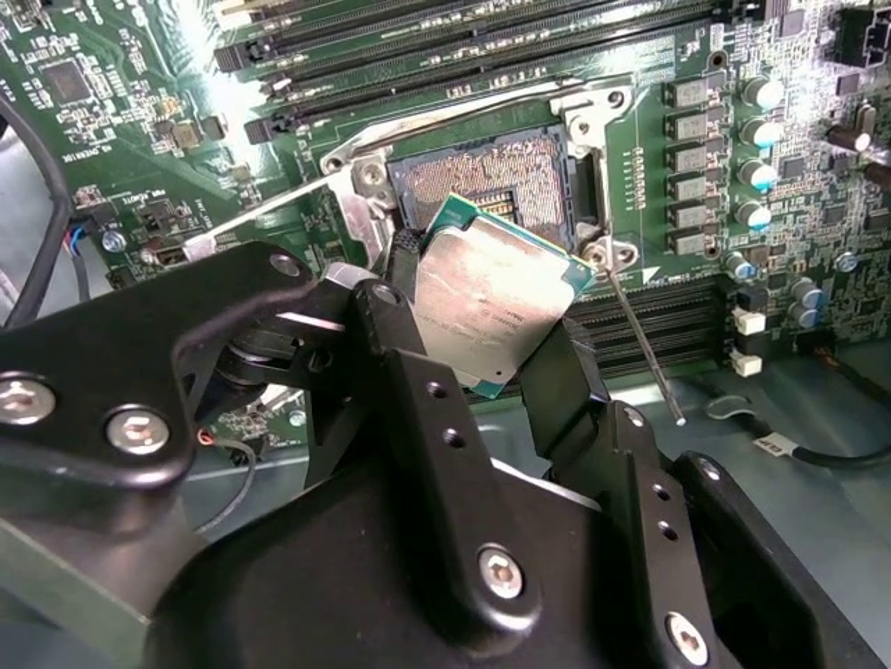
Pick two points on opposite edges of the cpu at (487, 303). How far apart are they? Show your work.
Actual size ≈ 4.2 cm
Edges: (416, 266), (545, 334)
Size in pixels = sqrt((545 - 416)^2 + (334 - 266)^2) = 146 px
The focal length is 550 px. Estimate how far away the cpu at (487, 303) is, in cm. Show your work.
Depth = focal length * actual size / size in pixels = 550 * 4.2 / 146 = 15.8 cm
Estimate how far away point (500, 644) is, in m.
0.06
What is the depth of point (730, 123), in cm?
17.9
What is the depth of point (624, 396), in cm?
23.7
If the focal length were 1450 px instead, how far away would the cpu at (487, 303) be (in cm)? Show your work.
Depth = focal length * actual size / size in pixels = 1450 * 4.2 / 146 = 41.7 cm
